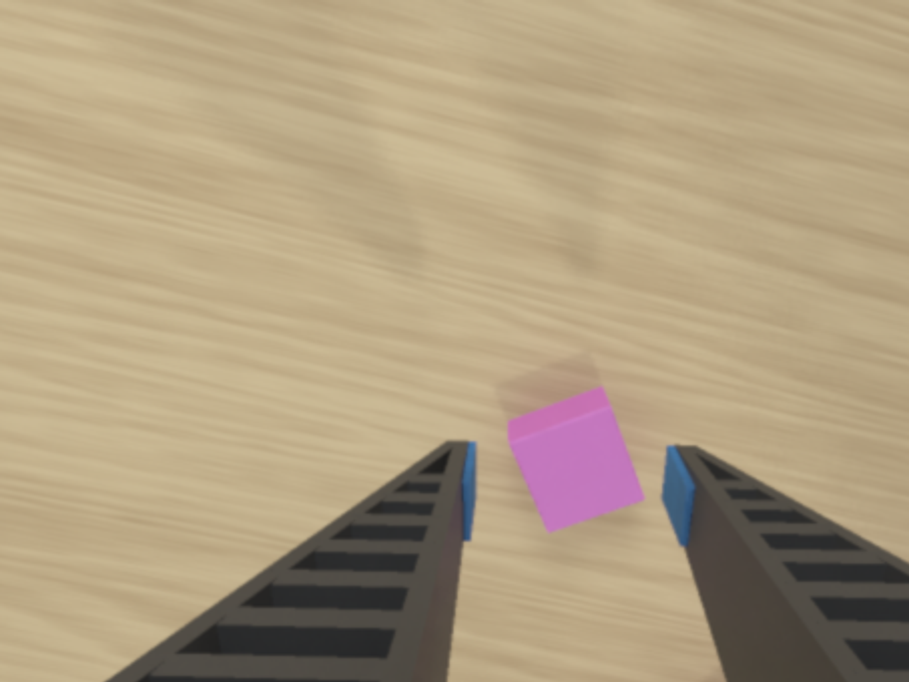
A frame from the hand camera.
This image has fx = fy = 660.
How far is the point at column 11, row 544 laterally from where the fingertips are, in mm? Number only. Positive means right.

-143

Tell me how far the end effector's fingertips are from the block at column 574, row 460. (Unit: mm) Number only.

34

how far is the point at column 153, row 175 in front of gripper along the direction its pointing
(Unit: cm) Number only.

4.2

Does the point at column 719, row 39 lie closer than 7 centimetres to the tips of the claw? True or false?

false

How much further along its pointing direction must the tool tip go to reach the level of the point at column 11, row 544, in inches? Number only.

1.6

